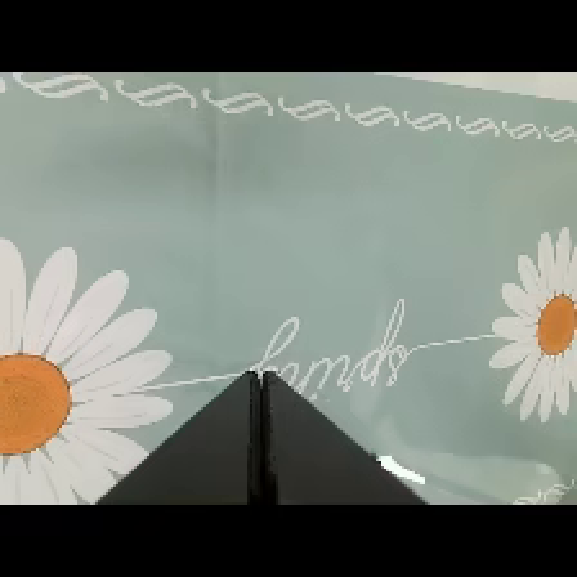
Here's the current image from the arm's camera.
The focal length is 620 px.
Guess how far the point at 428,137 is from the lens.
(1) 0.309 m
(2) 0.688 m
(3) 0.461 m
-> 1
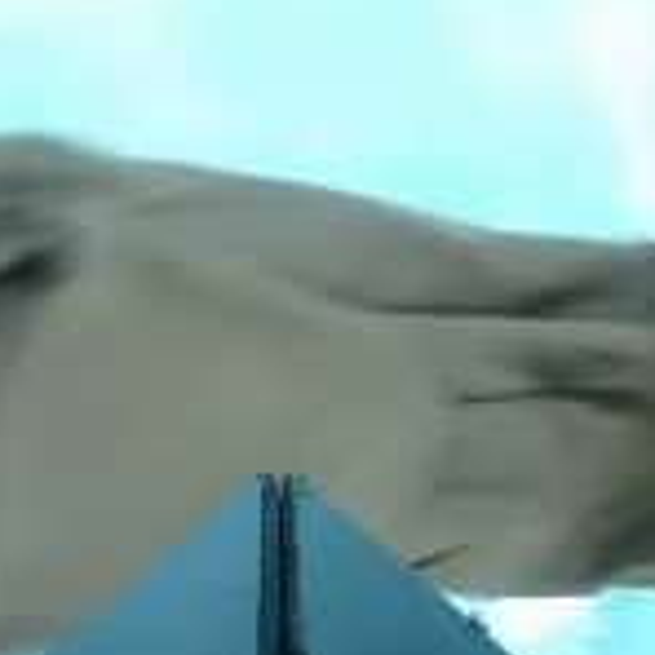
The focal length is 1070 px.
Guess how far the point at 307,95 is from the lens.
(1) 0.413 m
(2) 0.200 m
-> 1
